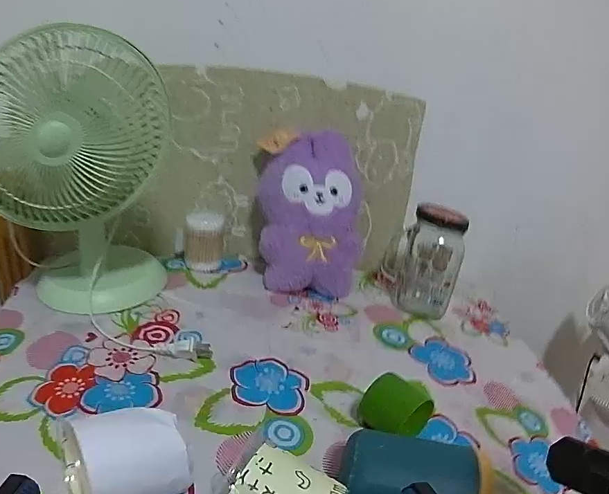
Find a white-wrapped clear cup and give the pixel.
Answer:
(129, 463)

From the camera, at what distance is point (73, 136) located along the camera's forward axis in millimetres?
336

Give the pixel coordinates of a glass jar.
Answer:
(430, 266)

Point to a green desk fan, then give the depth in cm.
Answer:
(66,151), 33.9 cm

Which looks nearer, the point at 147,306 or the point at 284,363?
the point at 284,363

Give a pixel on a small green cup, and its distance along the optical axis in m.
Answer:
[395, 404], 0.322 m

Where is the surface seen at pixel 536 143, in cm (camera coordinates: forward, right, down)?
(65.8, 40.9, -20.4)

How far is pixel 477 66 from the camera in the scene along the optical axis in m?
0.598

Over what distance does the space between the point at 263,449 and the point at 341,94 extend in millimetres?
500

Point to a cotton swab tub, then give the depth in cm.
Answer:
(205, 238), 57.1 cm

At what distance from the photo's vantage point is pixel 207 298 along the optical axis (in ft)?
1.695

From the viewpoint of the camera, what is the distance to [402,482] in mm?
241

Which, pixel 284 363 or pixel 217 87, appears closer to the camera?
pixel 284 363

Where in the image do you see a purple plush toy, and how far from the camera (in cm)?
[312, 214], 53.8 cm

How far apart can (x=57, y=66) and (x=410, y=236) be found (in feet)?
1.475

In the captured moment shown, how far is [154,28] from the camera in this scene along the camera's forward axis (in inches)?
19.81

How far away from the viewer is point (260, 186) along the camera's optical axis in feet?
1.858

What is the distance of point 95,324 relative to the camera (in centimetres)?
42.1

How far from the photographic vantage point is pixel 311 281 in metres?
0.560

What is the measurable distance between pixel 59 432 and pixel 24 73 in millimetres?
324

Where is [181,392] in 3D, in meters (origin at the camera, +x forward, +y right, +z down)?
(0.349, -0.108, 0.128)

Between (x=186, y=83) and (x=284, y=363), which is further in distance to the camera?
(x=186, y=83)

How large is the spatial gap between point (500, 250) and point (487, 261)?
0.111ft
